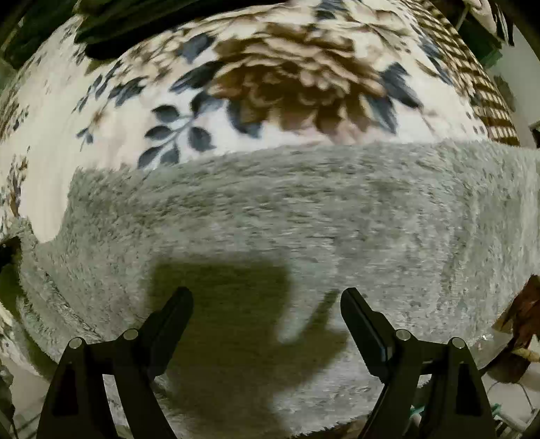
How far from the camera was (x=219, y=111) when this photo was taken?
139mm

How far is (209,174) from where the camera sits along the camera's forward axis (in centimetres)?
13.7

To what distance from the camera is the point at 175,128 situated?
0.14m

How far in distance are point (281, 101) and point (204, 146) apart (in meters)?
0.06

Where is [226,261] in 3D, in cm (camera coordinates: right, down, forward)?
(-2.8, 2.6, 13.2)

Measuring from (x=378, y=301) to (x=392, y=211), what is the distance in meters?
0.06

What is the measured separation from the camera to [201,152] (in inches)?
5.44

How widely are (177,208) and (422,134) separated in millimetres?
199

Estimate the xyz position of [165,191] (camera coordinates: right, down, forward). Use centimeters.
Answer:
(-7.2, -2.0, 13.7)

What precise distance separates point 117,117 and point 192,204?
0.389ft

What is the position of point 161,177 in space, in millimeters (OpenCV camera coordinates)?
(-77, -30, 137)

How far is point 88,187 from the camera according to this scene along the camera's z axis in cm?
13.7

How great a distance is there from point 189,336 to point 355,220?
0.456 ft

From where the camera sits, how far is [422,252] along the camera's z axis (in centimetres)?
12.9

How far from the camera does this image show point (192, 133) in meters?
0.14

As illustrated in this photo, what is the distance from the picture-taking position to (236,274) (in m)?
0.13

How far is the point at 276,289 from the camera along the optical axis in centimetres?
13.0

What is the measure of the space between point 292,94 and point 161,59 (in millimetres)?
134
